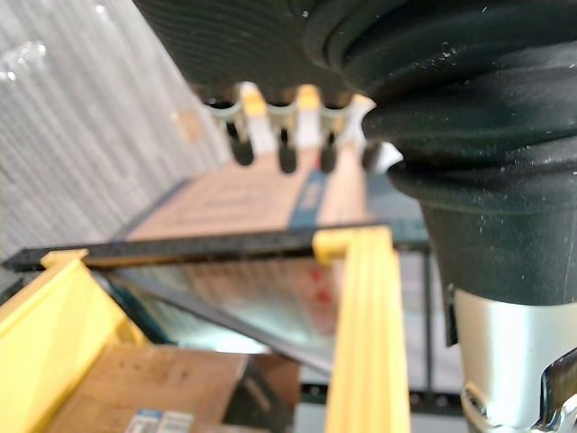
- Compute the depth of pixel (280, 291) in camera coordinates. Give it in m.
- about 0.532 metres
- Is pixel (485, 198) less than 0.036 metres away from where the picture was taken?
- no
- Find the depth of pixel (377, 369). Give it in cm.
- about 22.0 centimetres
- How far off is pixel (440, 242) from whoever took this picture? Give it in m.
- about 0.069 metres
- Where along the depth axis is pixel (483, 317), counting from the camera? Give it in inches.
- about 2.6 inches
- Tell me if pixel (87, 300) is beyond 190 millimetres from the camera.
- yes
